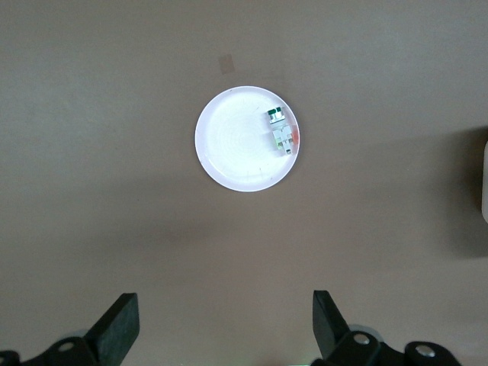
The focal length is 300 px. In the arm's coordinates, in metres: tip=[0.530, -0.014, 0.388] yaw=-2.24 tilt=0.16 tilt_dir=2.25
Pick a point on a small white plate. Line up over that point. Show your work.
Small white plate: pixel (238, 152)
Where the gripper would land: (248, 167)
Gap right in the image ≈ -0.018 m
Gap up in the image ≈ 0.028 m
Image right, in the arm's axes = (cos(yaw), sin(yaw)) = (cos(-2.24), sin(-2.24)) = (-0.620, -0.784)
Image up, in the arm's axes = (-sin(yaw), cos(yaw)) = (0.784, -0.620)
Move = gap right · image right + gap up · image up = -0.018 · (-0.620, -0.784) + 0.028 · (0.784, -0.620) = (0.033, -0.003) m
New position = tip + move = (0.530, -0.014) + (0.033, -0.003) = (0.563, -0.017) m
Distance to move = √(0.033² + (-0.003)²) = 0.033 m
Lined up to begin with (within 0.02 m)? 0.033 ≥ 0.02, so no
